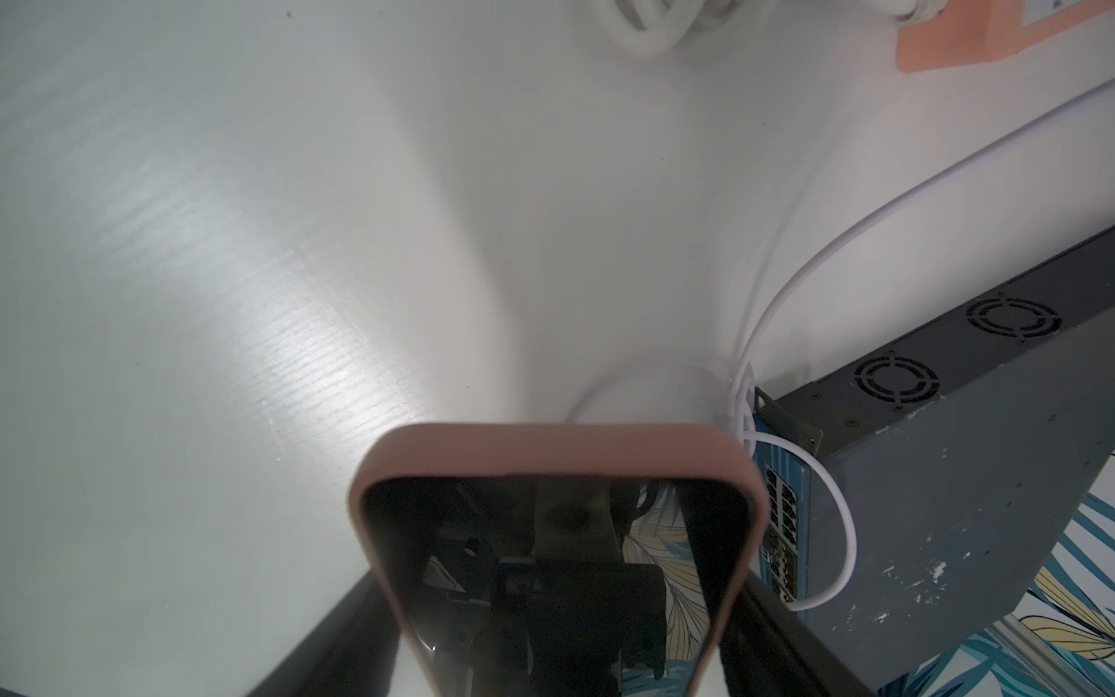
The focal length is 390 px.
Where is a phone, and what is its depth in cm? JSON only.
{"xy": [528, 611], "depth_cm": 8.5}
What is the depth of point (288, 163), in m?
0.121
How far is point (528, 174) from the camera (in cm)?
14.2
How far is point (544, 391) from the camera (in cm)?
18.6
